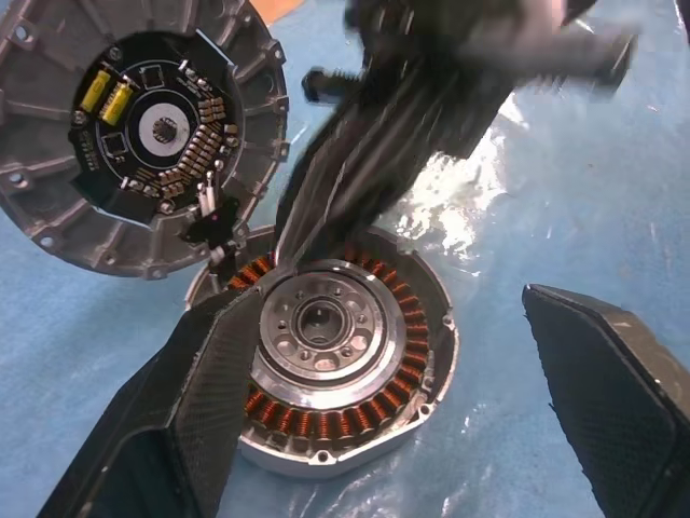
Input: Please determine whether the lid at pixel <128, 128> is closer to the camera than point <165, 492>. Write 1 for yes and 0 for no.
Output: 0
